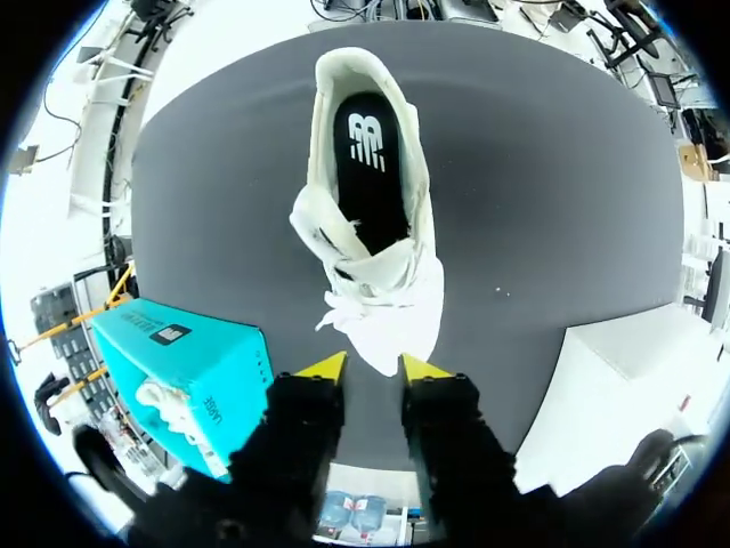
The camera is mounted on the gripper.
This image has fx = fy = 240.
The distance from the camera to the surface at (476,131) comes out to 20.6cm.
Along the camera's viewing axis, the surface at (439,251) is 23.9cm out.
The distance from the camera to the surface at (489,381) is 25.9cm.
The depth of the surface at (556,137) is 18.7cm.
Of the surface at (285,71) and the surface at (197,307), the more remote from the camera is the surface at (197,307).
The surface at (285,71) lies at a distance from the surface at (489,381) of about 48.4cm.
